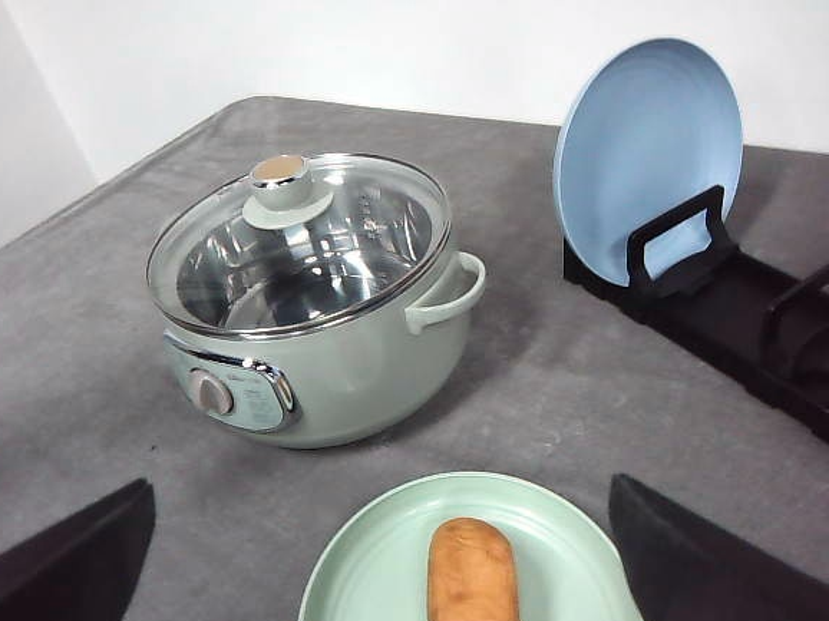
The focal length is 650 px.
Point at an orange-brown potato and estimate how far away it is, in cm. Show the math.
Location: (474, 605)
Endpoints: (427, 600), (517, 590)
Size in the image = √((517 − 427)² + (600 − 590)²) = 91 px
Physical size ≈ 5.1 cm
Distance from the camera = focal length × physical size / size in the image = 650 × 5.1 / 91 = 36.4 cm
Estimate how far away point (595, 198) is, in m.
0.55
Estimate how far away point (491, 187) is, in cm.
76.8
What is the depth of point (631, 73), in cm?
52.6
